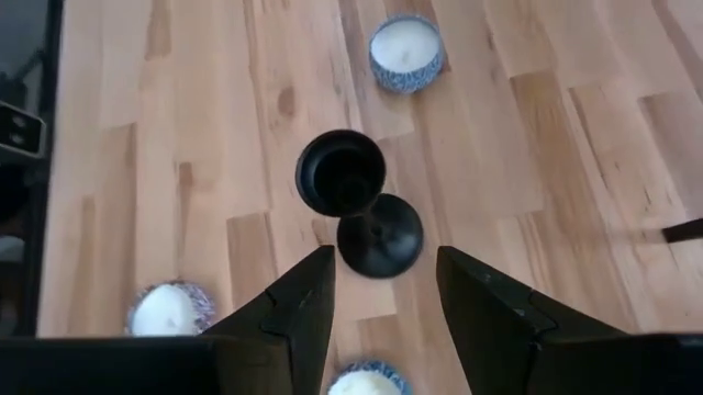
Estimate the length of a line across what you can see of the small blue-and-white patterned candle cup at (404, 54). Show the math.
Actual size ≈ 6.2 cm
Endpoints: (369, 54), (444, 54)
Apparent size = 444 − 369 = 75 px
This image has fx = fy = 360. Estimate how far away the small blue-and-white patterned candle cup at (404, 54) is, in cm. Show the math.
Distance = focal length × actual size / apparent size = 360 × 6.2 / 75 = 29.8 cm
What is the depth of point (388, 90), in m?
0.328
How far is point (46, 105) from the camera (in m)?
0.382
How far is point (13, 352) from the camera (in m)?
0.034
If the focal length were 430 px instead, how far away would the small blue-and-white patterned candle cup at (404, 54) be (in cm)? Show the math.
Distance = focal length × actual size / apparent size = 430 × 6.2 / 75 = 35.5 cm
